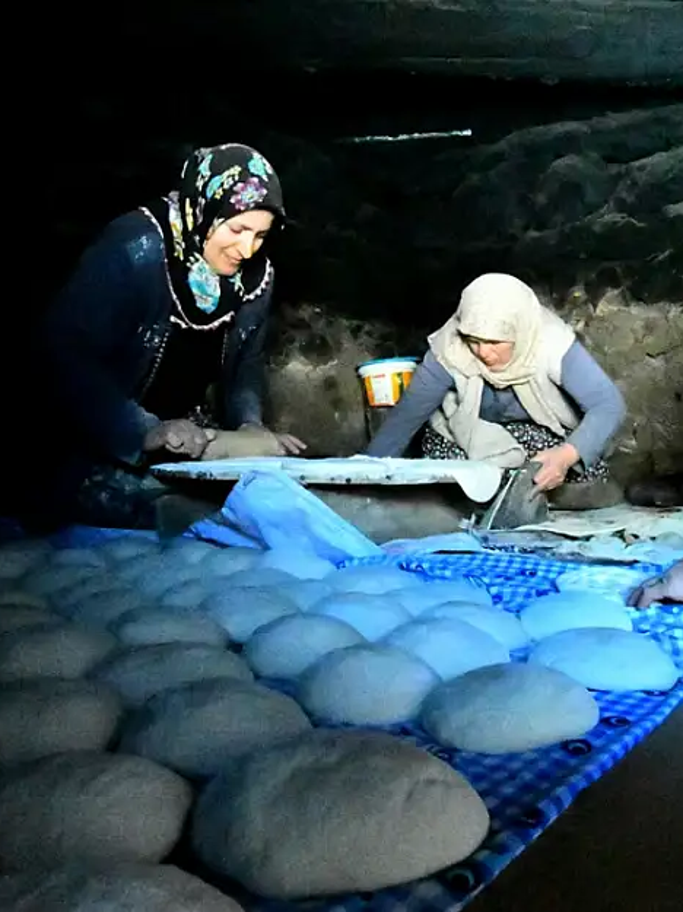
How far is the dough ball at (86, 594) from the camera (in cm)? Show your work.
Edge pixels: (51, 600), (130, 588)
True size: about 13.5 cm
Apparent size = sqrt((130 - 51)^2 + (600 - 588)^2) = 80 px
Focal length: about 840 px
Depth = focal length * true size / apparent size = 840 * 13.5 / 80 = 141.8 cm
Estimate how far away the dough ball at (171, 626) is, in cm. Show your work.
Edge pixels: (112, 628), (225, 629)
True size: about 16.7 cm
Apparent size = sqrt((225 - 112)^2 + (629 - 628)^2) = 113 px
Depth = focal length * true size / apparent size = 840 * 16.7 / 113 = 124.1 cm
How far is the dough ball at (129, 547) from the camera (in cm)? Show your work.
Edge pixels: (102, 555), (160, 541)
True size: about 12.8 cm
Apparent size = sqrt((160 - 102)^2 + (555 - 541)^2) = 60 px
Depth = focal length * true size / apparent size = 840 * 12.8 / 60 = 179.2 cm
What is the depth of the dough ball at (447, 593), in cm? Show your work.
Edge pixels: (398, 601), (486, 590)
True size: about 15.1 cm
Apparent size = sqrt((486 - 398)^2 + (601 - 590)^2) = 89 px
Depth = focal length * true size / apparent size = 840 * 15.1 / 89 = 142.5 cm
